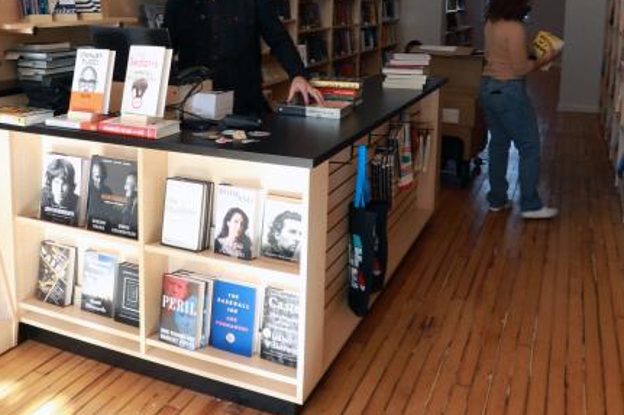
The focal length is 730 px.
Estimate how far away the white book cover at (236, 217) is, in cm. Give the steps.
Endpoints: (237, 184), (233, 258)
Real span ≈ 28.8 cm
Span in pixels = sqrt((237 - 233)^2 + (258 - 184)^2) = 74 px
Depth = focal length * real span / span in pixels = 730 * 28.8 / 74 = 284.1 cm
